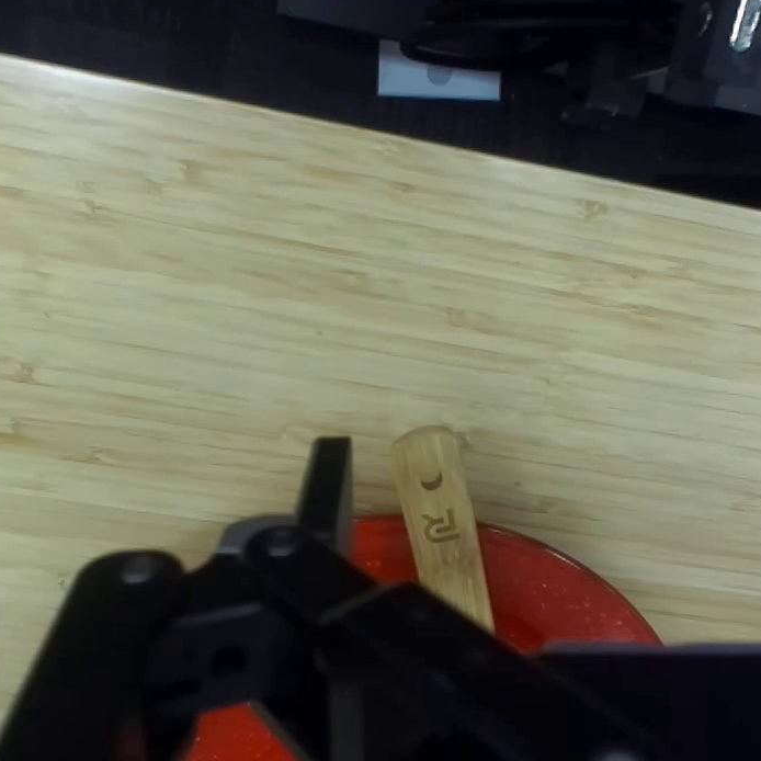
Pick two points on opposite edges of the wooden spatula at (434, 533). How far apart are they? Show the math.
Real size ≈ 2.3 cm
Endpoints: (410, 539), (475, 525)
Size in the image = √((475 − 410)² + (539 − 525)²) = 66 px
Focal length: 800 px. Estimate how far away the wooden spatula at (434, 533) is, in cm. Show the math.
Depth = focal length × real size / size in the image = 800 × 2.3 / 66 = 27.9 cm
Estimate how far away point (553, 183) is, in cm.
28.7
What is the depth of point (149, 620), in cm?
9.8
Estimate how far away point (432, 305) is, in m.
0.29
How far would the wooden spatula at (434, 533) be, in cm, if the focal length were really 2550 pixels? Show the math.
Depth = focal length × real size / size in the image = 2550 × 2.3 / 66 = 88.9 cm
